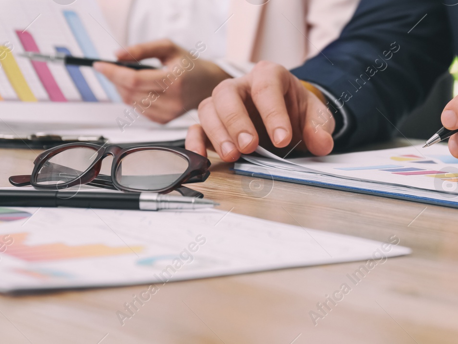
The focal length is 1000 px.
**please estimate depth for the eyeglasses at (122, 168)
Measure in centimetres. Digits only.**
65.6

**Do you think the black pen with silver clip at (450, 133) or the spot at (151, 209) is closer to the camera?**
spot at (151, 209)

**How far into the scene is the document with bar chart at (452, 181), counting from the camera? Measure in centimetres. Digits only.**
66.6

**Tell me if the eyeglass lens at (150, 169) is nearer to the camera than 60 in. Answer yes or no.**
Yes.

